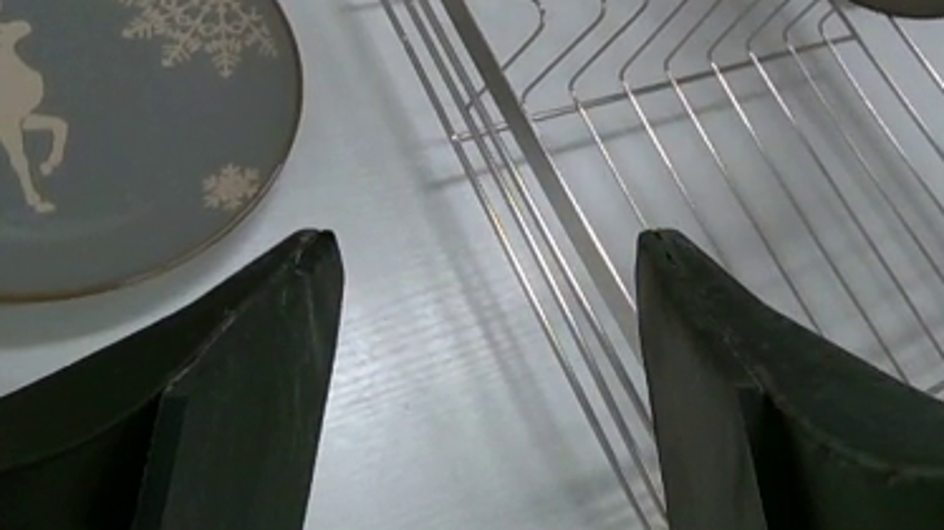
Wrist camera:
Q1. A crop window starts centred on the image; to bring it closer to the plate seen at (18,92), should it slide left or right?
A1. left

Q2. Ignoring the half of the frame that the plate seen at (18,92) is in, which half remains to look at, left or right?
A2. right

